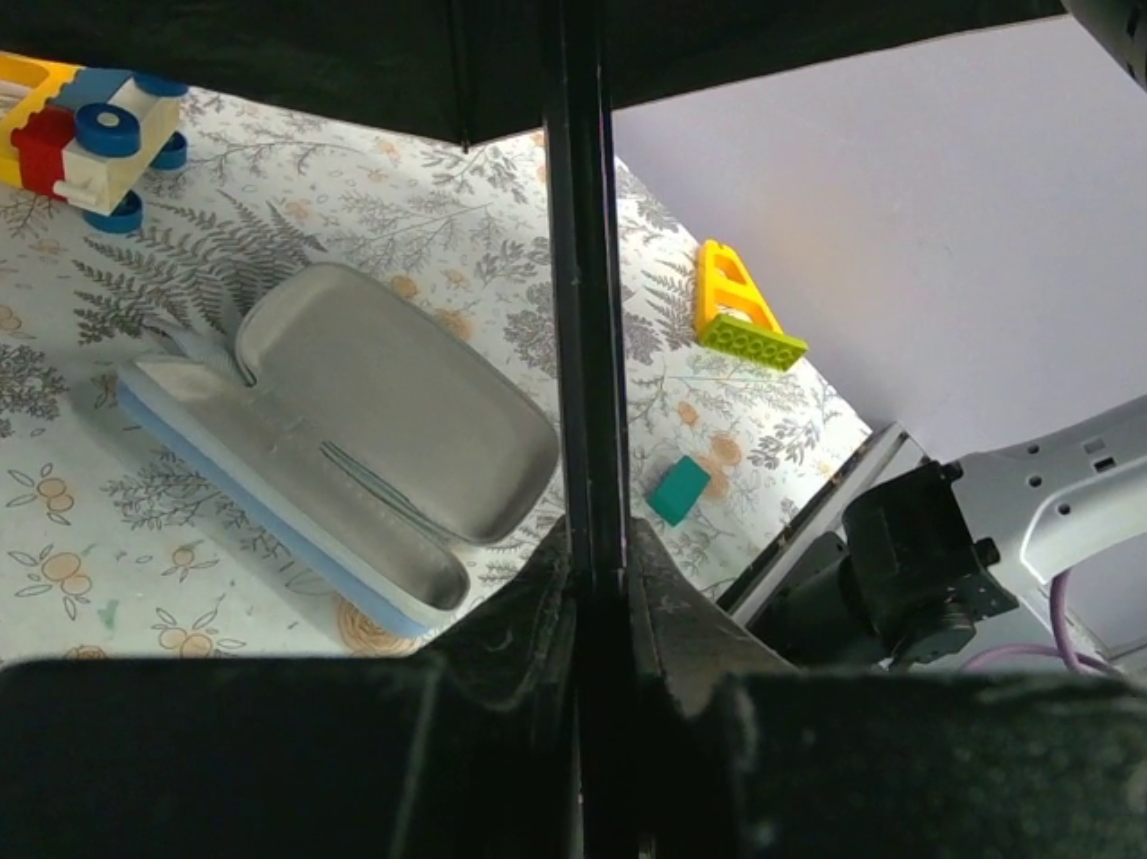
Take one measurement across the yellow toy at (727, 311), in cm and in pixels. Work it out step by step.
True size ≈ 10.8 cm
Endpoints: (696, 271), (771, 367)
Size in the image = sqrt((771 - 696)^2 + (367 - 271)^2) = 122 px
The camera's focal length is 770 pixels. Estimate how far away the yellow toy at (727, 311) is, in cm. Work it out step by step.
Distance from the camera = focal length * true size / size in the image = 770 * 10.8 / 122 = 68.2 cm
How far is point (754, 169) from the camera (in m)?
0.713
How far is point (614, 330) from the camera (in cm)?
9.9
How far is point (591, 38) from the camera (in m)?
0.097
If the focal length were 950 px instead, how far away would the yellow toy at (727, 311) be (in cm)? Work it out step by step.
Distance from the camera = focal length * true size / size in the image = 950 * 10.8 / 122 = 84.1 cm
